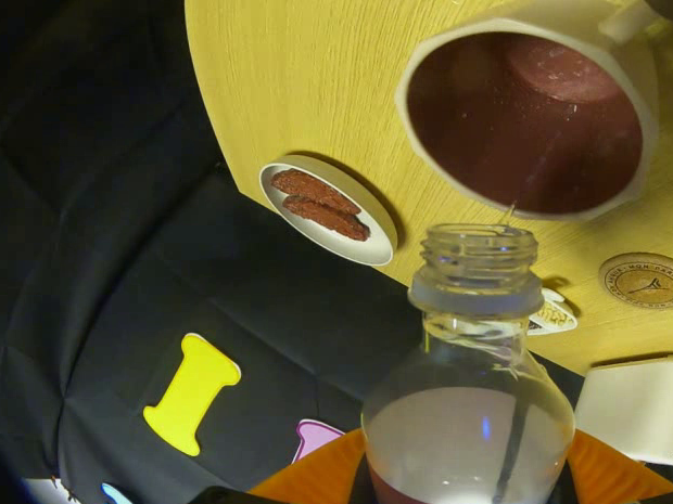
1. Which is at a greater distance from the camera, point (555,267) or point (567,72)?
point (555,267)
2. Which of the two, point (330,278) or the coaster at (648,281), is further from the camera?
point (330,278)
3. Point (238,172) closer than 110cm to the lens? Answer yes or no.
yes
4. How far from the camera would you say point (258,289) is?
77.0cm
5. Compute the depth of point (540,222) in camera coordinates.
27.5cm
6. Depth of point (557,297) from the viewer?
33.5cm
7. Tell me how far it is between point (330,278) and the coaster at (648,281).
60.1cm
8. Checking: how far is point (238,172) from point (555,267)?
53.9cm
